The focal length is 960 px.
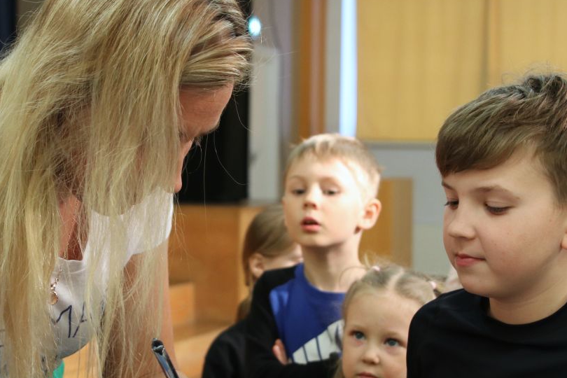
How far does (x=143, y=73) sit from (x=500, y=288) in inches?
19.1

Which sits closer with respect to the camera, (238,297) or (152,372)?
(152,372)

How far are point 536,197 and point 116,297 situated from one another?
0.53 m

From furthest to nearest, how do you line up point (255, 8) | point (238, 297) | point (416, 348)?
point (255, 8) > point (238, 297) > point (416, 348)

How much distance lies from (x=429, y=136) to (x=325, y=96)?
866 millimetres

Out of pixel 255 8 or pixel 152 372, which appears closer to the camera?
pixel 152 372

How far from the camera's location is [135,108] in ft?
3.53

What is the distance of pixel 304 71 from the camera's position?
7.49 meters

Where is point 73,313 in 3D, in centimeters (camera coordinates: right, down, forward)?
(-27, 16, 124)

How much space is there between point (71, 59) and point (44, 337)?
0.33 metres

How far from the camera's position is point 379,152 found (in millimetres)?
7347

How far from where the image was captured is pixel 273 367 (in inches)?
82.4

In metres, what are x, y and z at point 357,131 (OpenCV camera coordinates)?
(0.56, -0.44, 7.46)

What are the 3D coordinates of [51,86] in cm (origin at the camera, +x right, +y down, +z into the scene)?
(-26, -11, 106)

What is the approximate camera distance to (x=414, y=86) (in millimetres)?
7264

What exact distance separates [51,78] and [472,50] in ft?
20.9

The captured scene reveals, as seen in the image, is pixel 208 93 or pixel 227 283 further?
pixel 227 283

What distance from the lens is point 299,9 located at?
7499 mm

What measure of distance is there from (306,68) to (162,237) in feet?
20.7

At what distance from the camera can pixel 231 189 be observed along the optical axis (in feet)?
17.9

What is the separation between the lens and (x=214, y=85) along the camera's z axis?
1145 mm

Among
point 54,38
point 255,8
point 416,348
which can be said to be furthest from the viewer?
point 255,8

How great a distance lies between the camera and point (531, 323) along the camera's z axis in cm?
116
